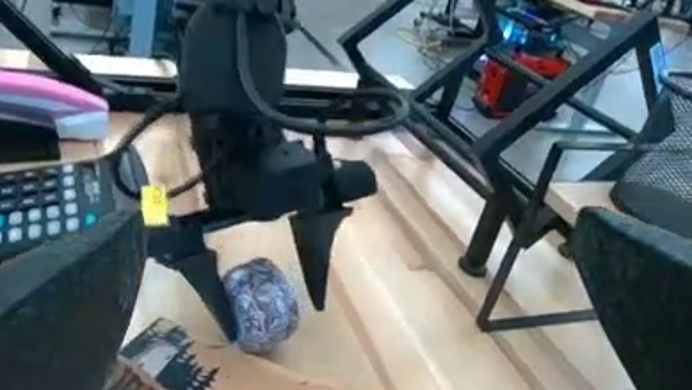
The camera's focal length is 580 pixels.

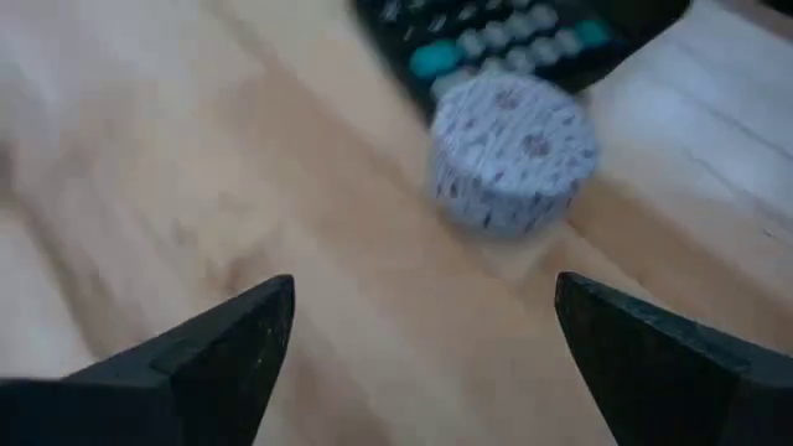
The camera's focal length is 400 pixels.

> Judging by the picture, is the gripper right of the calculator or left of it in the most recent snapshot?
left
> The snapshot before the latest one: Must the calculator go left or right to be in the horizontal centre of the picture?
right
